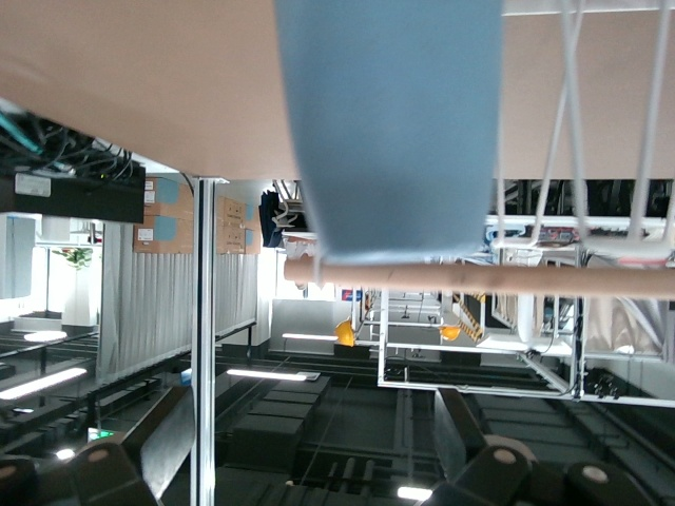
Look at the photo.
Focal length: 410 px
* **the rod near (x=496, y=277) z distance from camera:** 18.0cm.
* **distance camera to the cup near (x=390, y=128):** 14.0cm.
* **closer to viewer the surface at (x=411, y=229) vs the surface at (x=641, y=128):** The surface at (x=411, y=229).
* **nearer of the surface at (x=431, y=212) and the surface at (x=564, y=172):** The surface at (x=431, y=212).
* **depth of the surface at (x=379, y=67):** 13.7cm.
